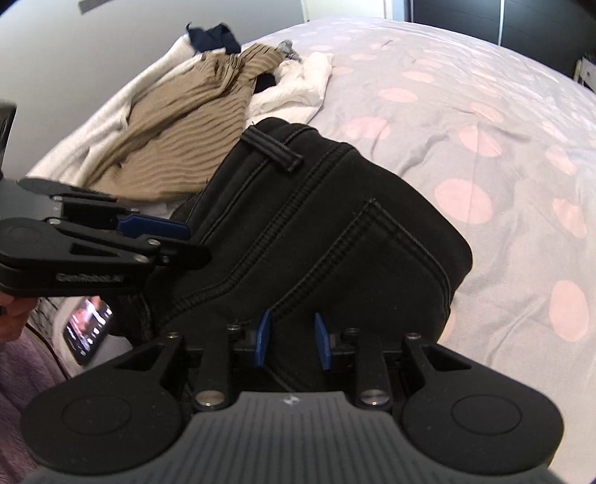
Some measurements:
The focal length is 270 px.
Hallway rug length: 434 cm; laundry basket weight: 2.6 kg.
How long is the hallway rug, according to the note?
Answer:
The hallway rug is 434 cm long.
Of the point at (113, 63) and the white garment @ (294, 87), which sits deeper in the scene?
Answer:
The point at (113, 63)
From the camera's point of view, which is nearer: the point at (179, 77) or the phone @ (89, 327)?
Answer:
The phone @ (89, 327)
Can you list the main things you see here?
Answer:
Robot grippers, black jeans, piled clothes, a phone, a polka-dot bedspread
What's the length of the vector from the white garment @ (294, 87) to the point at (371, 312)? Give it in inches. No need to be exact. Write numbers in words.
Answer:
Fifteen inches
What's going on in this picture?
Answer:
Black grippers with blue tips are by a folded pair of dark jeans on a bed with a polka-dot cover, with a heap of other clothes behind.
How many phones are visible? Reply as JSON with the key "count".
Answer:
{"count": 1}
